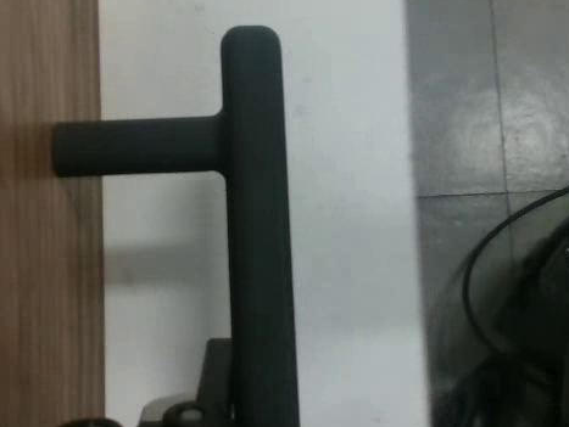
Q: Depth estimate for the point at <518, 230>, please.
A: 81.2 cm
Q: How far away does the drawer handle at pixel <255, 229> sit from the point where this was shot?
A: 13.7 cm
Q: Of the point at <169, 178> and the point at <273, 79>, which lies nearer to the camera?
A: the point at <273, 79>
Q: Distance between the drawer handle at pixel <255, 229> and the point at <470, 185> please
A: 72.7 cm
